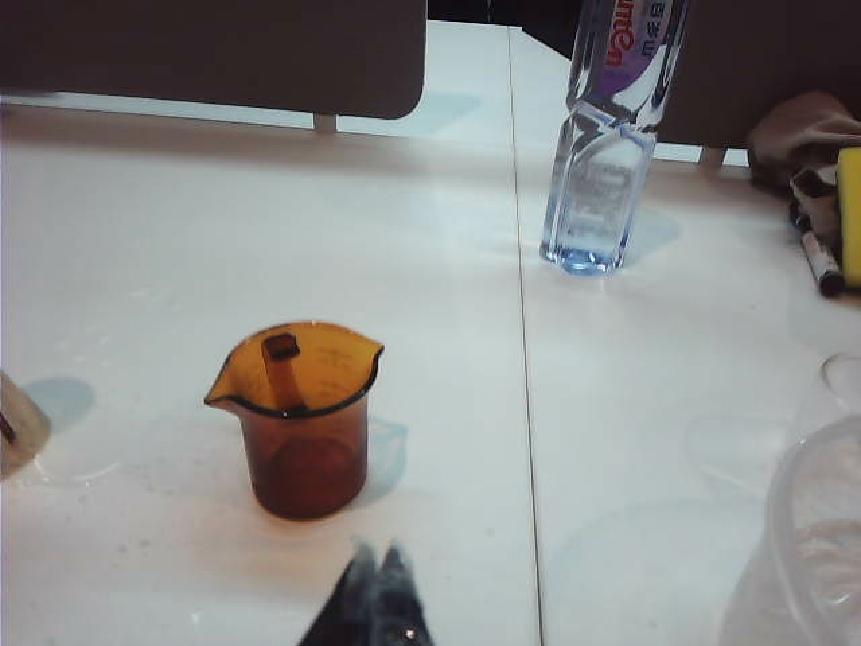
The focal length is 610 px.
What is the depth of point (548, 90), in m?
0.837
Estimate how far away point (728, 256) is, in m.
0.471
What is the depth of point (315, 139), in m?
0.628
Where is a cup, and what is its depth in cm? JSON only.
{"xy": [303, 419], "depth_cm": 21.6}
